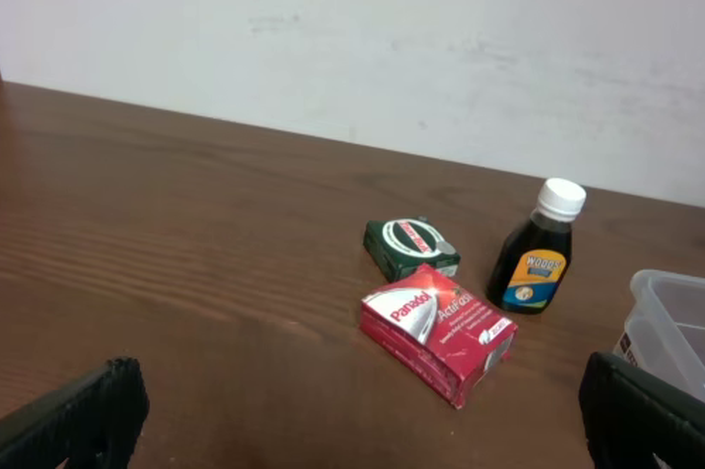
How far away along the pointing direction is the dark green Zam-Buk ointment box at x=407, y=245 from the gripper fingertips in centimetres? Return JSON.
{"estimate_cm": 26.7}
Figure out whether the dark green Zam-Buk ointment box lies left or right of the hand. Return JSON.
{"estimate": "right"}
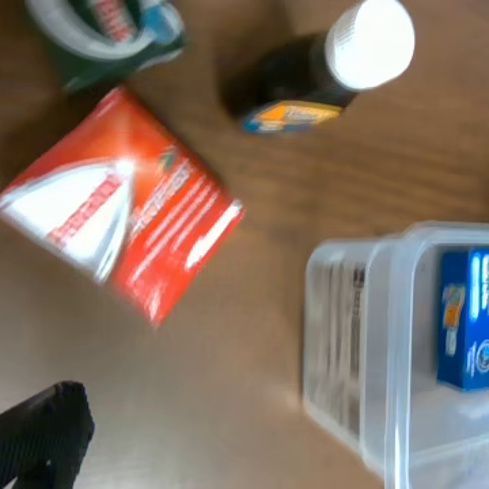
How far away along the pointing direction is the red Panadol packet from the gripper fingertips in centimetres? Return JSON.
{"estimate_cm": 11.0}
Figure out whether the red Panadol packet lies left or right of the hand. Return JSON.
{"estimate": "left"}
